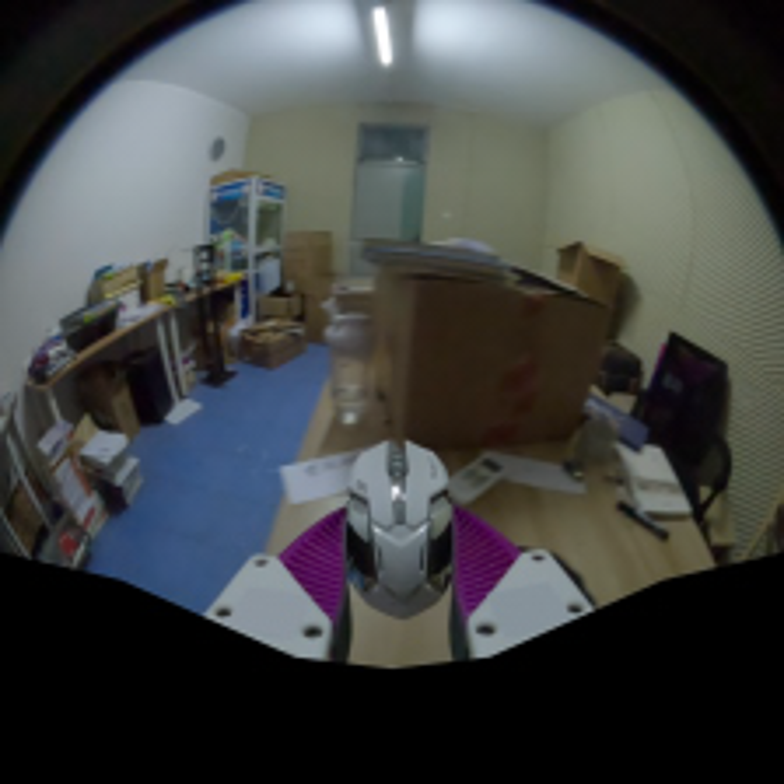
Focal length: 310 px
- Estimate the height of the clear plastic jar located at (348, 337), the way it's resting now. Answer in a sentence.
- The clear plastic jar located at (348, 337) rises 20.4cm from the tabletop.
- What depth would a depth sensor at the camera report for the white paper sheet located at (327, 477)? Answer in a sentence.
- By my estimate, the white paper sheet located at (327, 477) is 48.3cm from the camera.
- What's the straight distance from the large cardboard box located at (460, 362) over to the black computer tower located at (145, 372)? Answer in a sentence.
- As the crow flies, the large cardboard box located at (460, 362) to the black computer tower located at (145, 372) is 199.2cm.
